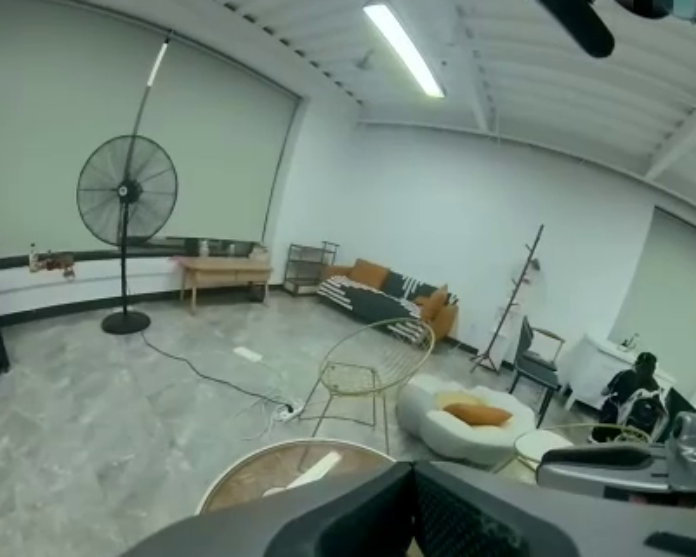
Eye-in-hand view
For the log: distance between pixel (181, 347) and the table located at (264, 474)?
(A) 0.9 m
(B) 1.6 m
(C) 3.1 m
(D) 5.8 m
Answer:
(B) 1.6 m
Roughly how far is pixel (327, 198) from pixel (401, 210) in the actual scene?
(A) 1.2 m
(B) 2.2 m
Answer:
(A) 1.2 m
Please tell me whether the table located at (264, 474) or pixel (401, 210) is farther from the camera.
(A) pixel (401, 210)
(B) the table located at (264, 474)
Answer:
(A) pixel (401, 210)
